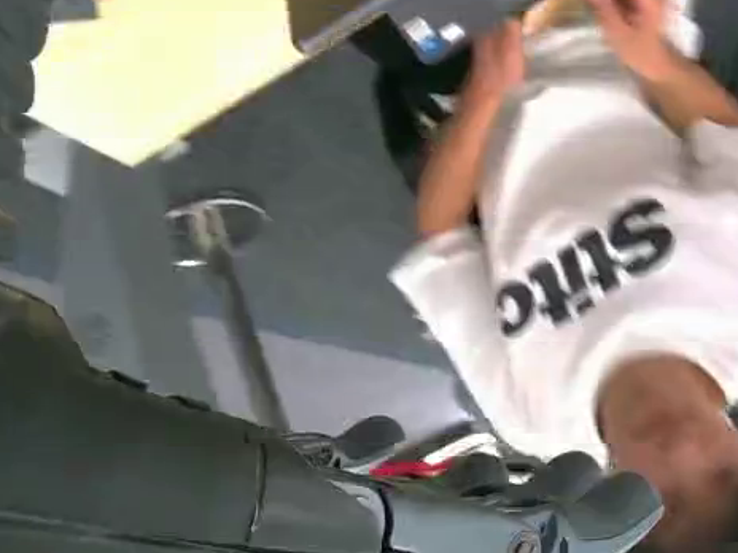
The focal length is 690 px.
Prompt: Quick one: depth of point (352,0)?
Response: It's roughly 23.6 cm from the lens.

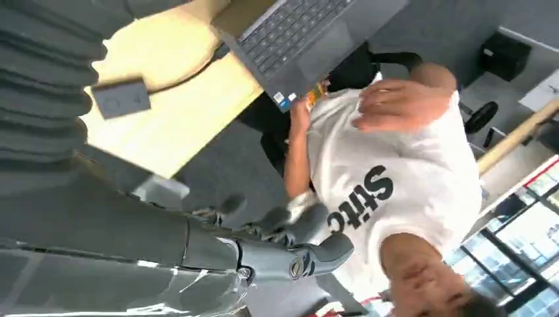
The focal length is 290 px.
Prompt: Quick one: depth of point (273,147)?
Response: It's roughly 96.0 cm from the lens.

